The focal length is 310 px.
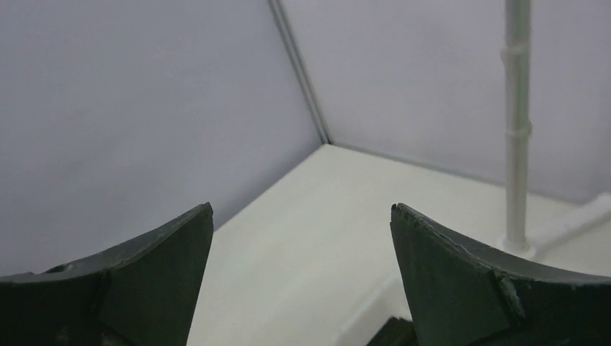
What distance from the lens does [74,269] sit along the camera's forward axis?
0.240ft

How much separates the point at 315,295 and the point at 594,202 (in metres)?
0.497

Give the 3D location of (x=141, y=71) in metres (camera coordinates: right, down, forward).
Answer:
(-0.362, -0.230, 0.691)

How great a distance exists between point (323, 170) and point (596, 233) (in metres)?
0.593

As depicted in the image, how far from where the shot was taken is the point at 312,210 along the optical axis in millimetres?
782

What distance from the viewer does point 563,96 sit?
481 mm

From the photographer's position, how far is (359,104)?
84.2cm

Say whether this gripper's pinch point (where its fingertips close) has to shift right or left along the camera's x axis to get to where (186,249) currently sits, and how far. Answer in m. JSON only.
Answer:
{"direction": "left", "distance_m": 0.042}

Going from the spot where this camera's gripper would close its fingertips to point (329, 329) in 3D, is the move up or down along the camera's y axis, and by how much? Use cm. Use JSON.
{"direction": "down", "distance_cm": 24.3}

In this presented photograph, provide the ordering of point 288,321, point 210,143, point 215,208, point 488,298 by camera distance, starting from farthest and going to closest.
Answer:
1. point 215,208
2. point 210,143
3. point 288,321
4. point 488,298

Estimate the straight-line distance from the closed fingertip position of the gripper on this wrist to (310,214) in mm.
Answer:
628

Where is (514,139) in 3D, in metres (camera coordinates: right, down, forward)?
(0.246, -0.040, 0.361)

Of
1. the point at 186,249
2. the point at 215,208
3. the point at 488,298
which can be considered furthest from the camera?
the point at 215,208

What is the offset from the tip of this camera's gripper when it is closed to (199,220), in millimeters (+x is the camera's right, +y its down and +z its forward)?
(-42, 3, -21)

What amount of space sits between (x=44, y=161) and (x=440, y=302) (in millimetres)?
785

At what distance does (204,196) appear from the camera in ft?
2.819

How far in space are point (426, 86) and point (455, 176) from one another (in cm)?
21.4

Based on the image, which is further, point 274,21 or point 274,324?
point 274,21

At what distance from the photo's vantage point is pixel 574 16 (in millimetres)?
420

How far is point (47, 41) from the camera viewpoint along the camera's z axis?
0.587m

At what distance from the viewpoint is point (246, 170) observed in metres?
0.917

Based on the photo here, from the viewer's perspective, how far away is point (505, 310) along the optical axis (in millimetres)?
65

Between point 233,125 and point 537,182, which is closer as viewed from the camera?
point 537,182

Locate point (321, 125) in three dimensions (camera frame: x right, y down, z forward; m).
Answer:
(0.058, -0.160, 1.020)

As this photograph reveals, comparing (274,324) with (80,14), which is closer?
(274,324)

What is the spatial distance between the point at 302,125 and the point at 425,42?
475 millimetres

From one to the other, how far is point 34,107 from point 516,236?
2.897 ft
